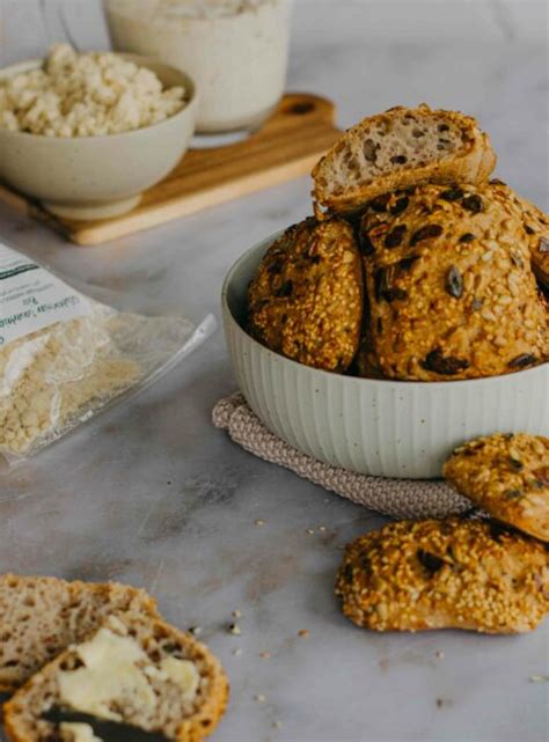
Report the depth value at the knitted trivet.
Around 931 mm.
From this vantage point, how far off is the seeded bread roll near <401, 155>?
Around 907 mm.
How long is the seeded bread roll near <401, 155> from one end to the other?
Around 94 mm.
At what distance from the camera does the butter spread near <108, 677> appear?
Around 789 mm.
